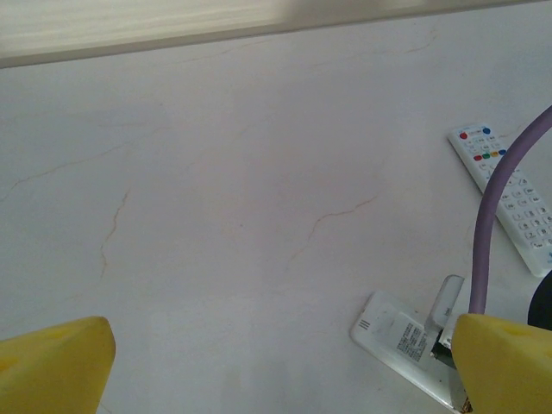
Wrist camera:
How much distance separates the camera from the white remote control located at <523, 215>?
34.1 cm.
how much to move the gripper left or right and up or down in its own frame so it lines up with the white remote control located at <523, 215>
Right by 24.8 cm; down by 8.3 cm.
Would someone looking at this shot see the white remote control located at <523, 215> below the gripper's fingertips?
No.
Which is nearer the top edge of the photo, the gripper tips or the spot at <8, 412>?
The gripper tips.
